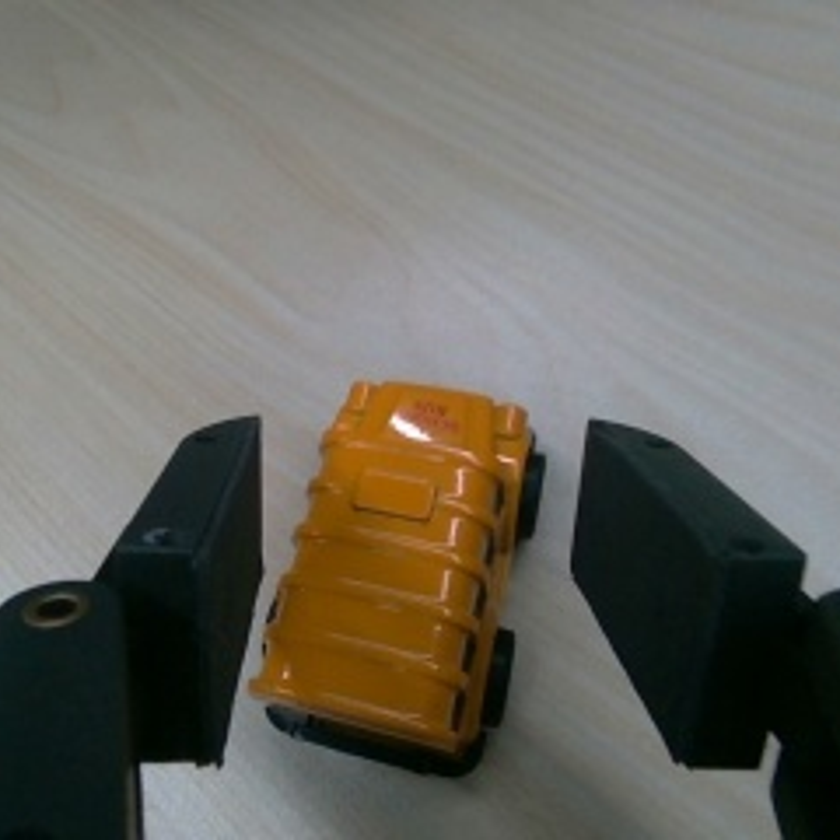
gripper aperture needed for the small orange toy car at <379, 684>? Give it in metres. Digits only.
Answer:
0.029
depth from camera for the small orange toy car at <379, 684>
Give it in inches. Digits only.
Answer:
4.5
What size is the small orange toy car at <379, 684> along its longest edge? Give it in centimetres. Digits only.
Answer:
6.2
